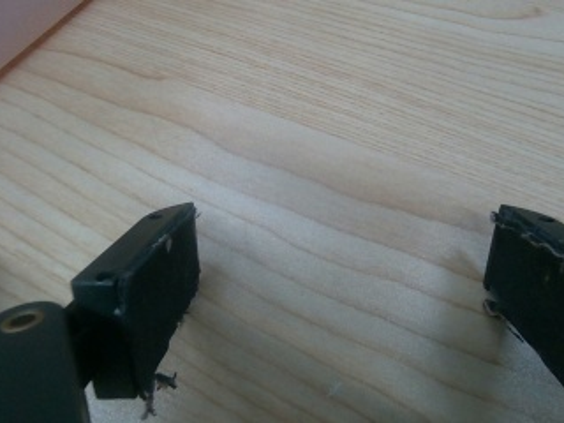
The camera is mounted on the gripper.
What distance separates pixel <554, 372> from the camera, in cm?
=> It's roughly 6.8 cm from the lens.
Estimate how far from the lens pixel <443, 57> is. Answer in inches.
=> Estimated at 5.6 in.
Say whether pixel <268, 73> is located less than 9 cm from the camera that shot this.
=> No.
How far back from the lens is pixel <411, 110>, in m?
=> It's about 0.130 m away.
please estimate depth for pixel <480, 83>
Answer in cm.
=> Estimated at 13.5 cm.
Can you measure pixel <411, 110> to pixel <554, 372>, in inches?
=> Somewhere around 3.6 in.
